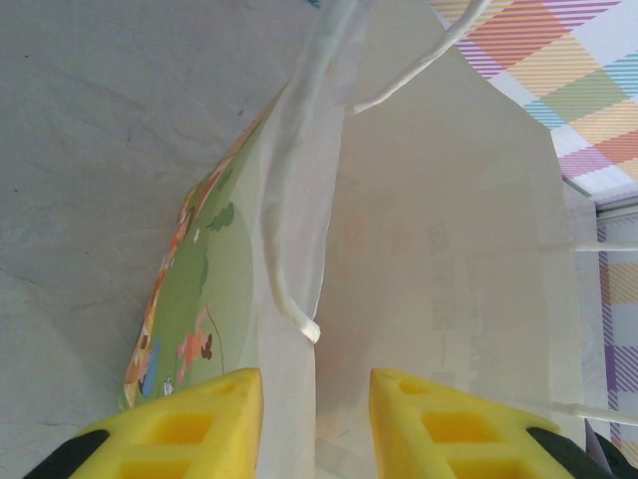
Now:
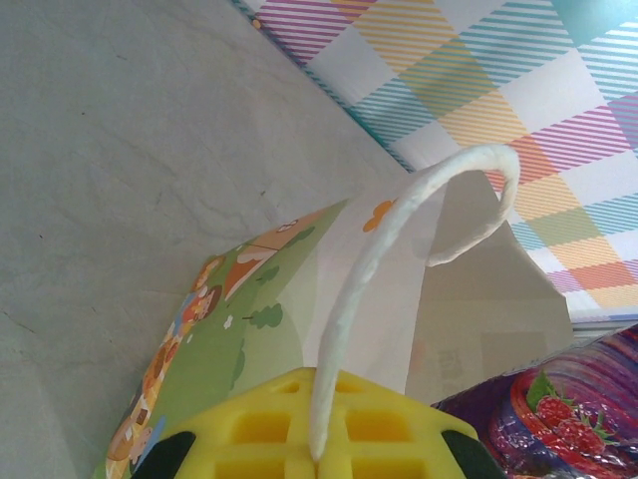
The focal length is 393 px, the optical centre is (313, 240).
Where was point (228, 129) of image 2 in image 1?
[189, 49]
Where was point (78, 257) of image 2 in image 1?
[59, 206]
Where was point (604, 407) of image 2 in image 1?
moved
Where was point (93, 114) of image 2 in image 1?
[37, 55]
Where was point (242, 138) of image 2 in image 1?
[207, 56]
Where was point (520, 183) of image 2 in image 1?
[526, 54]
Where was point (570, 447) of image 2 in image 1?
moved
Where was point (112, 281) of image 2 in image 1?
[99, 224]
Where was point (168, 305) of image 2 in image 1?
[162, 240]
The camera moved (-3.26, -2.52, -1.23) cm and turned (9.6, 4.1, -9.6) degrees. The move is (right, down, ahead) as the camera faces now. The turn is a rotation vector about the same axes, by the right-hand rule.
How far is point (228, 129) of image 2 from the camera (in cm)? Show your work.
Match in image 1: (189, 49)
Lens distortion: small
Without the rotation = (189, 49) rotated by (-9.6, -4.1, 9.6) degrees = (194, 103)
Shift in x = 194 - 228 = -34 px
Pixels from centre = 194 - 313 = -119 px
Depth = (focal length * move right - pixels from centre * move ahead) / shift = (393 * (-3.26) - (-119) * (-1.23)) / (-34) = (-1281.18 - 146.37) / (-34) = -1427.55 / (-34) = 42.0 cm
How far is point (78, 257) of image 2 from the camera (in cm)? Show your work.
Match in image 1: (59, 206)
Lens distortion: small
Without the rotation = (59, 206) rotated by (-9.6, -4.1, 9.6) degrees = (24, 226)
Shift in x = 24 - 78 = -54 px
Pixels from centre = 24 - 313 = -289 px
Depth = (focal length * move right - pixels from centre * move ahead) / shift = (393 * (-3.26) - (-289) * (-1.23)) / (-54) = (-1281.18 - 355.47) / (-54) = -1636.65 / (-54) = 30.3 cm
